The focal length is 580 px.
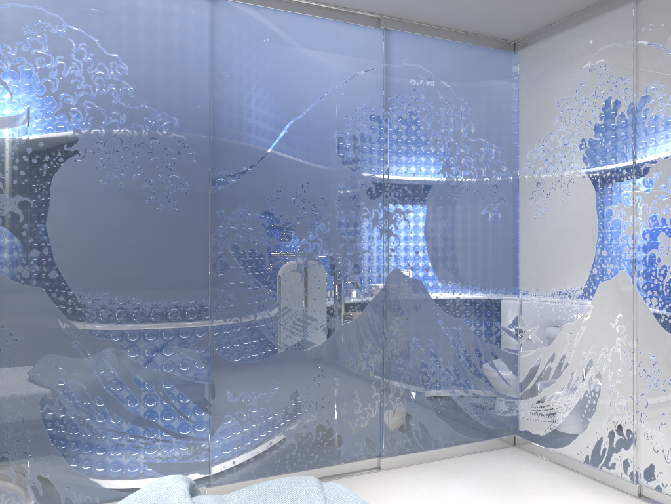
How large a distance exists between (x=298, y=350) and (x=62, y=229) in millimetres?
1390

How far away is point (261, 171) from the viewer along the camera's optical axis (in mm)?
3217

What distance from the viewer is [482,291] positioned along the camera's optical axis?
3.85m

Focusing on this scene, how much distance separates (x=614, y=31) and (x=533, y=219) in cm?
119

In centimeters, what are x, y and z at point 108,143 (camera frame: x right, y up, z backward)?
(-113, 54, -290)

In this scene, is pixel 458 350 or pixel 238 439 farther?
pixel 458 350

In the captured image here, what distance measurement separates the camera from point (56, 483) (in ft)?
9.19

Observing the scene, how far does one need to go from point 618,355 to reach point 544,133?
144cm

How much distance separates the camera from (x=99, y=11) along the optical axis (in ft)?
9.45

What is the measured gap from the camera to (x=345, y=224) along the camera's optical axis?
344cm

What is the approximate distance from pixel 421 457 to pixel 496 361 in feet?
2.67

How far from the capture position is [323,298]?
3.38 meters

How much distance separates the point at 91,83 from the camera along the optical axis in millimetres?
2865

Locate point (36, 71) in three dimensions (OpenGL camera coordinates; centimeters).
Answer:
(-142, 86, -276)

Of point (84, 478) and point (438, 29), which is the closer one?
point (84, 478)

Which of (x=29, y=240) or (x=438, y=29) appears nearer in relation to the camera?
(x=29, y=240)

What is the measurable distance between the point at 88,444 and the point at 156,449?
335 mm

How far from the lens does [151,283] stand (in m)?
2.99

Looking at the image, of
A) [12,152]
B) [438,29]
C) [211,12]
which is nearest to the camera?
[12,152]

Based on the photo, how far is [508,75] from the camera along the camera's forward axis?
394cm

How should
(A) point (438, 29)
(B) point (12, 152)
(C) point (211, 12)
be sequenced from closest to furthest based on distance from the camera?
(B) point (12, 152) → (C) point (211, 12) → (A) point (438, 29)

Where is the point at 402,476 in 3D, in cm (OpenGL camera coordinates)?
(40, -132, -342)

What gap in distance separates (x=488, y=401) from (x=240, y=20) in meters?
2.82
